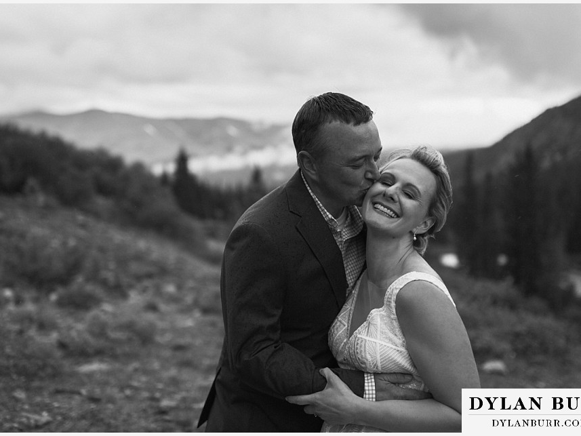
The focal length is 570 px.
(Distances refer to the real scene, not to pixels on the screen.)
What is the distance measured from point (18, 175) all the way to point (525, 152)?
1060 cm

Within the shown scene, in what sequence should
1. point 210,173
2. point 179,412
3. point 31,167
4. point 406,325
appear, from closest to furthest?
point 406,325
point 179,412
point 31,167
point 210,173

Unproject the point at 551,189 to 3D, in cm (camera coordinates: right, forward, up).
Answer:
(736, 1604, 80)

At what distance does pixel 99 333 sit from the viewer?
651 cm

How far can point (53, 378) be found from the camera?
207 inches

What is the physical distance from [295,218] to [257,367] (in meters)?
0.54

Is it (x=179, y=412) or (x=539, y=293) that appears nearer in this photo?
(x=179, y=412)

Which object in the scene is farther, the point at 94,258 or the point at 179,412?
the point at 94,258

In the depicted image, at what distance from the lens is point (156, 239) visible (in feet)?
43.2

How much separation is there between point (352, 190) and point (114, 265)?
811cm

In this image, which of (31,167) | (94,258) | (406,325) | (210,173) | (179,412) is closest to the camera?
(406,325)

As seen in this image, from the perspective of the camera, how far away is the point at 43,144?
13854mm

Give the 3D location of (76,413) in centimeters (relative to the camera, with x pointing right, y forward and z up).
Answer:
(-172, 459, -157)

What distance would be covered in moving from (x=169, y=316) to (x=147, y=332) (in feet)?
3.81

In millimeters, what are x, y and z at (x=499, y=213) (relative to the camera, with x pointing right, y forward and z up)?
(5393, 14695, 123)

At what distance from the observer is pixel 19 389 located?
191 inches

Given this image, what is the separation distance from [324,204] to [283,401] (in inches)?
30.1

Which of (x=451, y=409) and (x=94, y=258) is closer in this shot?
(x=451, y=409)

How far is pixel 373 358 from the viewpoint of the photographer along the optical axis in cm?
199

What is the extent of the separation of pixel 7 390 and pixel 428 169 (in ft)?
14.2

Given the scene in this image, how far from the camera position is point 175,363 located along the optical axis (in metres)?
6.11

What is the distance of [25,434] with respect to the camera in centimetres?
337

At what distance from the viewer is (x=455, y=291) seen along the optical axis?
10093 millimetres
